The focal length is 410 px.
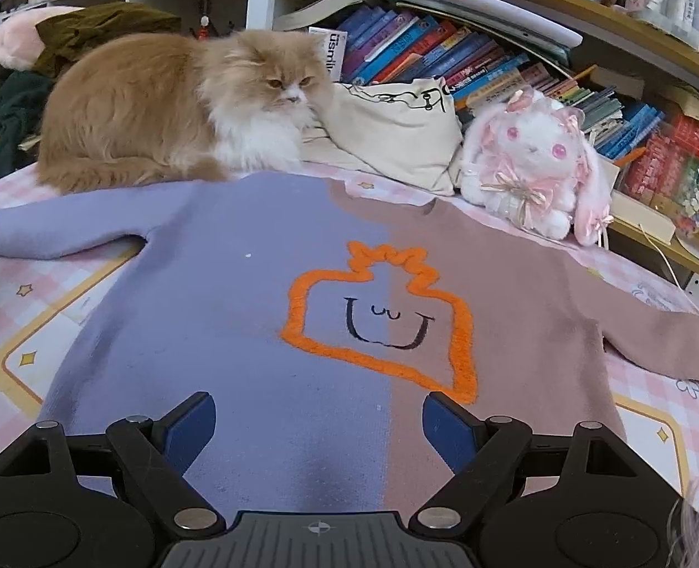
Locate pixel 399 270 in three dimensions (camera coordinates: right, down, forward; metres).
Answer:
(0.043, -0.011, 0.359)

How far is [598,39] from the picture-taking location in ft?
1.608

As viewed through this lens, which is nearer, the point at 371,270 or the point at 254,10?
the point at 371,270

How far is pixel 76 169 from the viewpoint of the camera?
1.332ft

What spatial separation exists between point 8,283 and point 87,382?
0.159 meters

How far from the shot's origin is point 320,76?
48.2cm

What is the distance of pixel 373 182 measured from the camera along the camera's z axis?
0.530m

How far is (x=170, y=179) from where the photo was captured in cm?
41.8

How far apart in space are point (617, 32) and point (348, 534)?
2.268ft

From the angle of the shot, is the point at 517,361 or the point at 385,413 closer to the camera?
the point at 385,413

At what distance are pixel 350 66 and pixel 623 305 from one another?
0.545 meters

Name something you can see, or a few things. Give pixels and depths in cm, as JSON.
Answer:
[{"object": "plush rabbit", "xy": [535, 164], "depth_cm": 45.5}, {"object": "fluffy orange cat", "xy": [164, 108], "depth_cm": 41.3}, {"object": "sweater", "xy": [330, 319], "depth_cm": 29.4}, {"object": "cream bag", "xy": [396, 125], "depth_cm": 56.0}]

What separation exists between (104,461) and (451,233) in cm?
40.3

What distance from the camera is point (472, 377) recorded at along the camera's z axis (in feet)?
0.882

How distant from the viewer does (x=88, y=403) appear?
0.648ft

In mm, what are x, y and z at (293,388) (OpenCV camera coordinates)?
(-31, 58, 225)

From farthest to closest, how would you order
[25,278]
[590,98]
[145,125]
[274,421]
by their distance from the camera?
[590,98]
[145,125]
[25,278]
[274,421]

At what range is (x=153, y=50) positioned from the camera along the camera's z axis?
414mm
